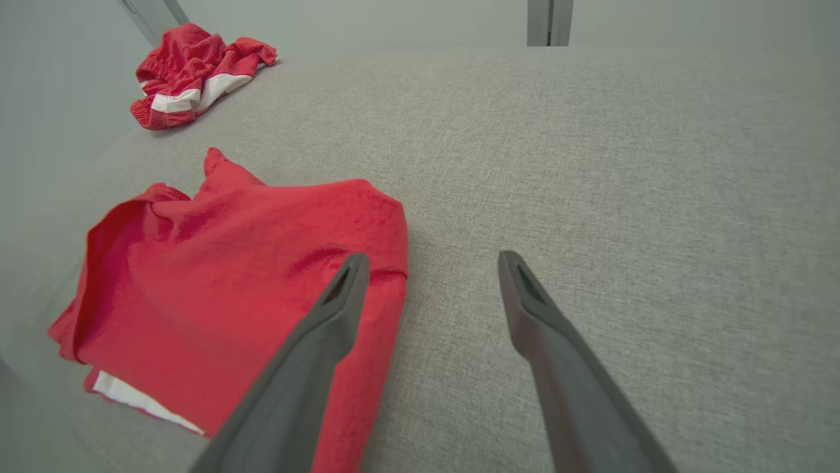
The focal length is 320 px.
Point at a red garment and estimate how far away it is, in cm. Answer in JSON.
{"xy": [211, 267], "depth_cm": 17.7}
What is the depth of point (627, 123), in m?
0.23
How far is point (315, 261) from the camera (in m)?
0.17
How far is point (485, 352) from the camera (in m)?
0.16
